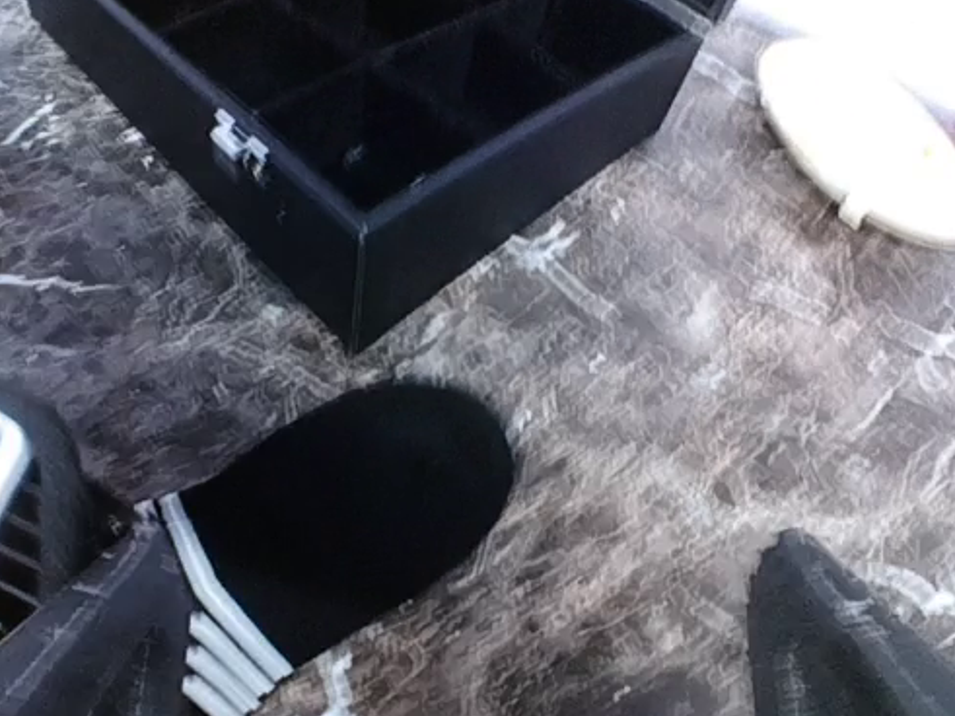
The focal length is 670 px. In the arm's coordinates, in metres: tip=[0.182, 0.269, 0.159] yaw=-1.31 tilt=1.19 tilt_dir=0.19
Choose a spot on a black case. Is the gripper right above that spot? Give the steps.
Black case: pixel (362, 57)
Going straight down, the gripper lands at: (380, 665)
Gap right in the image: about -0.030 m
Gap up in the image: about 0.235 m
Image right, in the arm's axes = (cos(yaw), sin(yaw)) = (cos(-1.31), sin(-1.31)) = (0.258, -0.966)
Image up, in the arm's axes = (-sin(yaw), cos(yaw)) = (0.966, 0.258)
Move = gap right * image right + gap up * image up = -0.030 * (0.258, -0.966) + 0.235 * (0.966, 0.258) = (0.219, 0.090) m
Goal = tip + move = (0.182, 0.269) + (0.219, 0.090) = (0.401, 0.359) m
Length of the move = sqrt(0.219^2 + 0.090^2) = 0.237 m
Lined up (within 0.02 m)? 0.237 >= 0.02, so no
